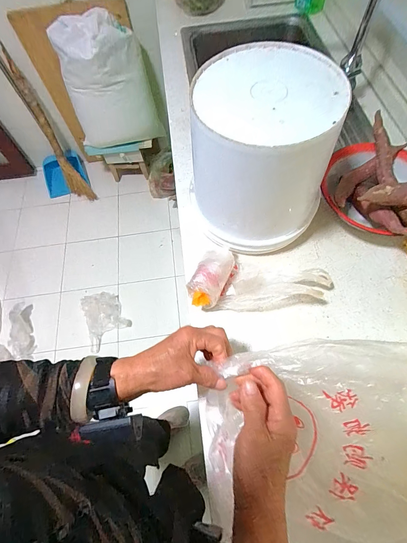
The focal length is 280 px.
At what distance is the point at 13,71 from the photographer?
1313 millimetres

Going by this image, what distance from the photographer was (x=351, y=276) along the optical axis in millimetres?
565

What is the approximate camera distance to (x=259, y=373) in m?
0.348

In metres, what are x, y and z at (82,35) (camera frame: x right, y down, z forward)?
(-0.464, -0.906, 1.094)

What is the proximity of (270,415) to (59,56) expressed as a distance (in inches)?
58.62

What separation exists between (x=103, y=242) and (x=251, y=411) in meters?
1.470

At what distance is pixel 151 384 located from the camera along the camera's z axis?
337mm

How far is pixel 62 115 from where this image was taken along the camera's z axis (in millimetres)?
1453

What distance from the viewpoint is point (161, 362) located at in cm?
34.1

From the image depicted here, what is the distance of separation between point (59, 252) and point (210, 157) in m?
1.476

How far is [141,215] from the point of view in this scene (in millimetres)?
1751

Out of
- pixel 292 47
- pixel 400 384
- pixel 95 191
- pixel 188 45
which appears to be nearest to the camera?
pixel 400 384

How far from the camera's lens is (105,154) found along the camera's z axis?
158.7 centimetres

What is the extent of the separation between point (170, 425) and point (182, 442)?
0.082 meters

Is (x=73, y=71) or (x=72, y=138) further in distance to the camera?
(x=72, y=138)

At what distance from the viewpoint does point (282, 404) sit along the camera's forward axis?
0.320 m

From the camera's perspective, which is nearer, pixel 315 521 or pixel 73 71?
pixel 315 521

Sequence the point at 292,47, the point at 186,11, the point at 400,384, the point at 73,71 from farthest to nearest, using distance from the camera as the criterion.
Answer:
the point at 73,71 → the point at 186,11 → the point at 292,47 → the point at 400,384

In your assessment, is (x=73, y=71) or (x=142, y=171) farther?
(x=142, y=171)

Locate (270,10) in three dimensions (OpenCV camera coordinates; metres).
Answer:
(0.240, -0.937, 1.020)

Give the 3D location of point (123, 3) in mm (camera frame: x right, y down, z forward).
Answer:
(-329, -1096, 1166)

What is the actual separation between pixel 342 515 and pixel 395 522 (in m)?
0.058

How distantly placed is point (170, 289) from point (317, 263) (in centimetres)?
105.4
